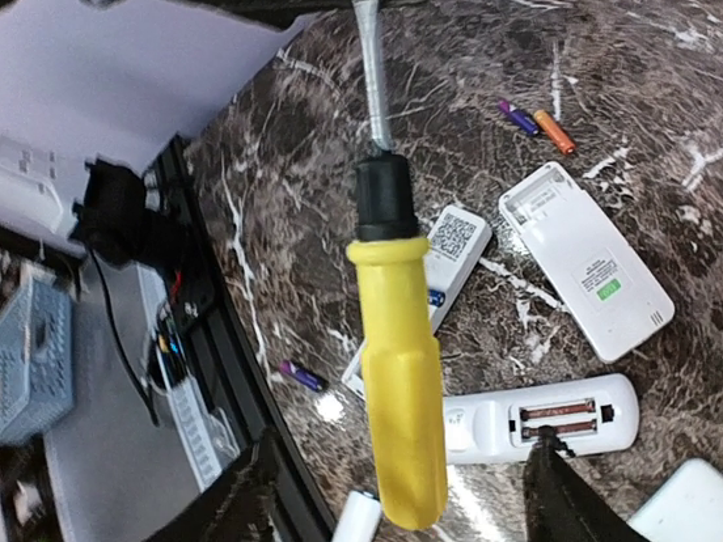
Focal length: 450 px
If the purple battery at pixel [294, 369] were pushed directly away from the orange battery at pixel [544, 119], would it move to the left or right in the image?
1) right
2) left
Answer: 2
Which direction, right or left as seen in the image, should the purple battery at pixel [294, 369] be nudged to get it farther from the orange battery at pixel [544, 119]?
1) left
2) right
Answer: 1
